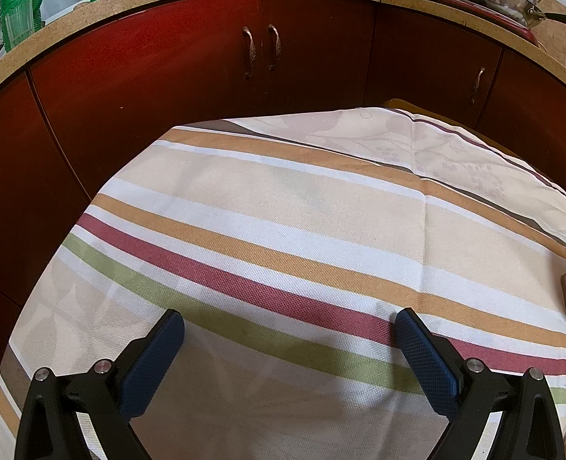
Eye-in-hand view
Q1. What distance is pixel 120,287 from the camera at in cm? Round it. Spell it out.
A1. Twelve centimetres.

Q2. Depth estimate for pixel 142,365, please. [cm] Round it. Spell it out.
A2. Seven centimetres.

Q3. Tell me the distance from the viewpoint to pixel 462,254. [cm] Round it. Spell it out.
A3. Thirteen centimetres.

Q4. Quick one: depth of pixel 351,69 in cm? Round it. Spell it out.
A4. Fifty-nine centimetres.

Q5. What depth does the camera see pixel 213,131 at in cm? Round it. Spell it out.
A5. Twenty-two centimetres.

